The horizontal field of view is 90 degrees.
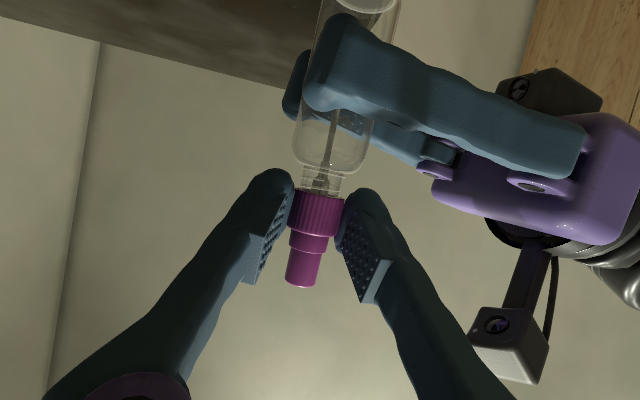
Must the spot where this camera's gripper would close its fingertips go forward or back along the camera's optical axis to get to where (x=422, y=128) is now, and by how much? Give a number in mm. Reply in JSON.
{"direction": "back", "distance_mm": 27}

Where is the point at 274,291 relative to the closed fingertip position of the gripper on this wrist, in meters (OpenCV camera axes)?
(-0.149, 0.300, 0.930)

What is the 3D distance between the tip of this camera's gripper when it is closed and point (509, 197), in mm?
85

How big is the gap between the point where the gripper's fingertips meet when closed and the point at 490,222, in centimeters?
11.8

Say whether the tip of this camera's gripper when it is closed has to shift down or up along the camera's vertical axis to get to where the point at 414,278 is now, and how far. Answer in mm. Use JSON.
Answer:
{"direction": "down", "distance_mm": 20}

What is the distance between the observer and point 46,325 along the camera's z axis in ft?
3.091

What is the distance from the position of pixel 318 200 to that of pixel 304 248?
2.0cm

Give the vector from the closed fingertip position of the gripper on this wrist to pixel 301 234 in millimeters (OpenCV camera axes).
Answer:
(-5, 10, -8)

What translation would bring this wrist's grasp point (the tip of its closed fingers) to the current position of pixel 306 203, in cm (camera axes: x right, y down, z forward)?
(-0.3, -0.2, -1.2)

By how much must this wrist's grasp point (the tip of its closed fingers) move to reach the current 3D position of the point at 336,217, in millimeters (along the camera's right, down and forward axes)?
(9, 3, -8)

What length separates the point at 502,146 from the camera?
0.109 meters

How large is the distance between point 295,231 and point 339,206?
20 millimetres

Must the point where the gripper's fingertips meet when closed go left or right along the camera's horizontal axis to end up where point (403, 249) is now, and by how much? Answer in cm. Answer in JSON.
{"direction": "right", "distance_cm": 3.1}

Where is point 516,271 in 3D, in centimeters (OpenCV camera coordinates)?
(9.7, 3.5, 15.9)

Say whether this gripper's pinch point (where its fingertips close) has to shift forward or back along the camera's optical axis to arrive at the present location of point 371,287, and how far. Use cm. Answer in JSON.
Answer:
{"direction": "back", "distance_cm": 2.9}

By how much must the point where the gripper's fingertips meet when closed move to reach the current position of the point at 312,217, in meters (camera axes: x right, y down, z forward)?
(-0.001, 0.003, -0.012)

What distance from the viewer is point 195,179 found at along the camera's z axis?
99.4 centimetres

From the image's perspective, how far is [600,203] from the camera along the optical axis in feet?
0.388

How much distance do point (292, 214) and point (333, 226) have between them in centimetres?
1.7

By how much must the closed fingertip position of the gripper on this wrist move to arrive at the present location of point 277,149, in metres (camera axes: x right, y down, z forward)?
(-0.132, -0.163, 0.879)
